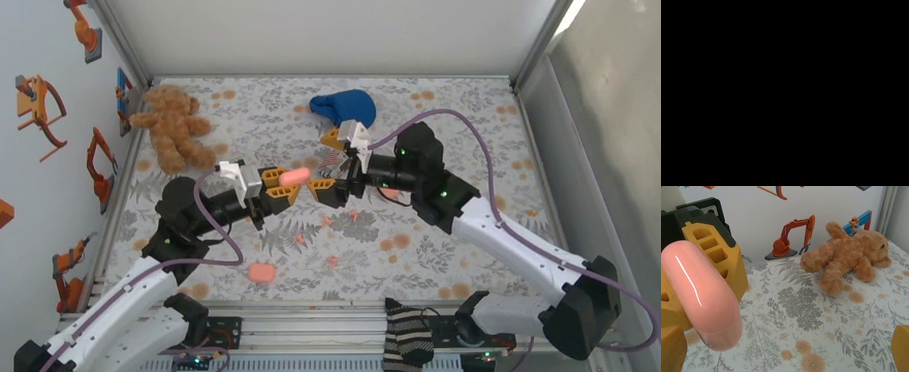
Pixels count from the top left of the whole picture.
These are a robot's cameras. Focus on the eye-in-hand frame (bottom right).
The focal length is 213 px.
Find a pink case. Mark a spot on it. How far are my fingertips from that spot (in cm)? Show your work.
Where the fingertips would meet: at (789, 336), depth: about 9.4 cm
Pink case: at (701, 292), depth: about 9.0 cm
Ahead = object depth - fingertip depth = 9.0 - 9.4 = -0.4 cm
Right of the fingertips: about -3.7 cm
Down from the fingertips: about -2.0 cm
Straight-line distance = sqrt(ahead^2 + right^2 + down^2) = sqrt((-0.4)^2 + (-3.7)^2 + (-2.0)^2) = 4.2 cm
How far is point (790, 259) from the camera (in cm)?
71.3
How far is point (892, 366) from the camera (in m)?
0.405
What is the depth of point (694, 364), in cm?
41.8
